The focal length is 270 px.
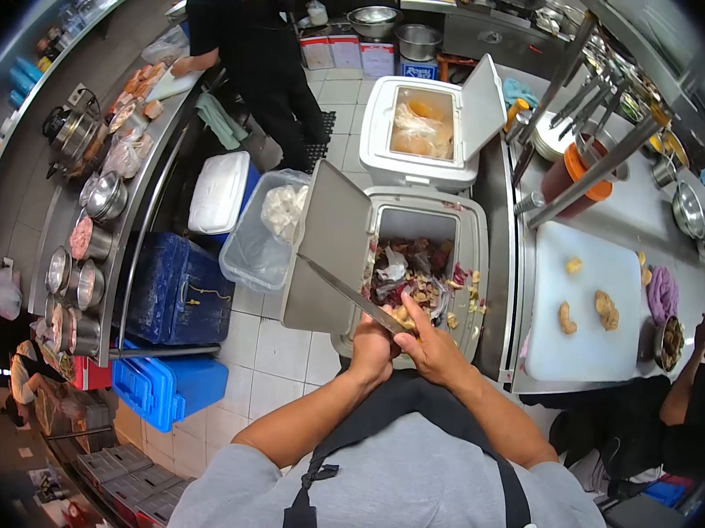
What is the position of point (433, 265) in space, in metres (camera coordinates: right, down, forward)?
(0.297, 0.004, 0.962)

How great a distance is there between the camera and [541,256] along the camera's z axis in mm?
476

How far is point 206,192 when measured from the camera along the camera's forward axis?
4.014 feet

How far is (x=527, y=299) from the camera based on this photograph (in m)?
0.487

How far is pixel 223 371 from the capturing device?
129.8cm

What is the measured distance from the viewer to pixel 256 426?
0.333m

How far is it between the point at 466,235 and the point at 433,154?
0.441 meters

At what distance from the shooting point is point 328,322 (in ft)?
1.701

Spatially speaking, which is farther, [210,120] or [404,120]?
[210,120]

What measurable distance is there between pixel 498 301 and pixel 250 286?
3.256ft

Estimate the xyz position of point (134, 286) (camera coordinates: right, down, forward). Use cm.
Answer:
(-98.0, 9.5, 92.1)

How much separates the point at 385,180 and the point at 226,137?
0.861 m

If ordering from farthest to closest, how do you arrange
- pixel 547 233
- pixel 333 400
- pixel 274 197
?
pixel 274 197, pixel 547 233, pixel 333 400

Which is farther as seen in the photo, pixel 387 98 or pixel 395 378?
pixel 387 98

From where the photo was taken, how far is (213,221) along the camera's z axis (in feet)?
3.927

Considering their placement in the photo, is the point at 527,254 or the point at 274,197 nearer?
the point at 527,254

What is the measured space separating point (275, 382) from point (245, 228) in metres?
0.834

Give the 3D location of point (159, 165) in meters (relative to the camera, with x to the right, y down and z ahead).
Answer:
(-0.731, -0.377, 0.785)

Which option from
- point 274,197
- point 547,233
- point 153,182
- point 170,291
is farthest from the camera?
point 274,197

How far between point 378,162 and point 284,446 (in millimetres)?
763

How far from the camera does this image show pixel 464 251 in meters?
0.684

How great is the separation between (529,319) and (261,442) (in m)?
0.547

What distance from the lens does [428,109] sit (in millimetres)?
1026
